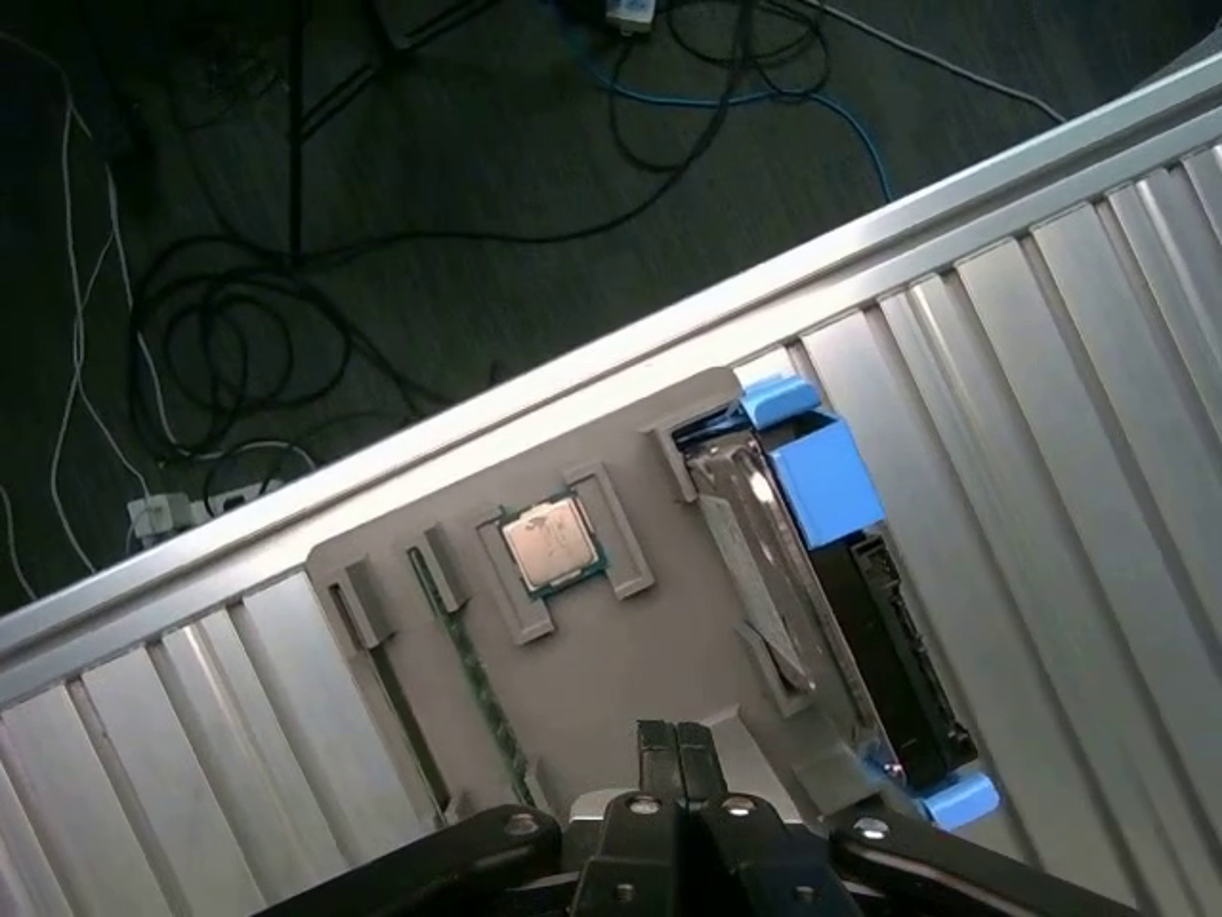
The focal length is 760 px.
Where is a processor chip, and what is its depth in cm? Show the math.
Pixel: (548, 539)
Edge pixels: (535, 505), (566, 583)
Apparent size = √((566 − 535)² + (583 − 505)²) = 84 px
True size ≈ 3.6 cm
Depth = focal length × true size / apparent size = 760 × 3.6 / 84 = 32.6 cm
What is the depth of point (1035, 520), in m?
0.34
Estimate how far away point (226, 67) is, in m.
1.17
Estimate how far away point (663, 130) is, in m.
1.18
